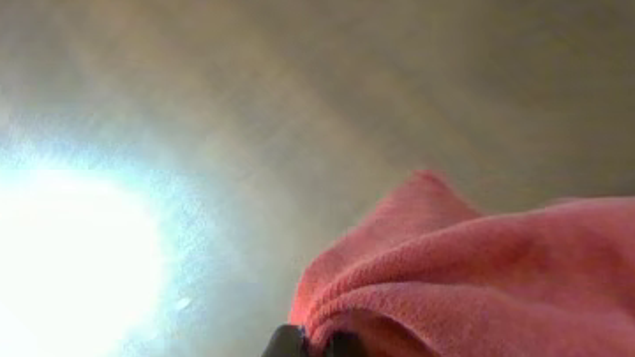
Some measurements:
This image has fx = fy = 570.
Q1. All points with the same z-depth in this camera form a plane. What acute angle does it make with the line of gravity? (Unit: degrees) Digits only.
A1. 65

